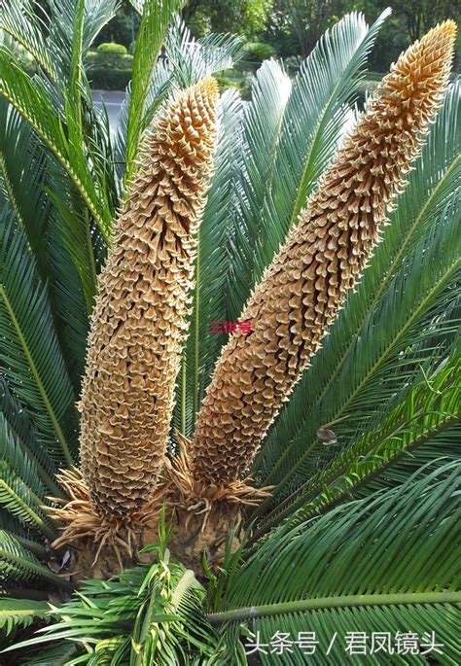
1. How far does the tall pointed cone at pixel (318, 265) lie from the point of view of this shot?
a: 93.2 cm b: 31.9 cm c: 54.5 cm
a: 93.2 cm
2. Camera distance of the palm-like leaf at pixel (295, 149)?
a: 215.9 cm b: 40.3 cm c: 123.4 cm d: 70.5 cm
c: 123.4 cm
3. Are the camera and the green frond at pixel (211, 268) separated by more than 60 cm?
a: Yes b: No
a: Yes
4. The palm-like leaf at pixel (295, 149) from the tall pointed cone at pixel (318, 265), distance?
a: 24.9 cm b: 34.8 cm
b: 34.8 cm
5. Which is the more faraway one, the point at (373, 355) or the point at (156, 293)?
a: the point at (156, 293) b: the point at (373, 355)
b: the point at (373, 355)
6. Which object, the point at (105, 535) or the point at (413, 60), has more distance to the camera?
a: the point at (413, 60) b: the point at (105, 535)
b: the point at (105, 535)
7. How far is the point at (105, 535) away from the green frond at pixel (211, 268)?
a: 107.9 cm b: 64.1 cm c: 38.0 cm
c: 38.0 cm
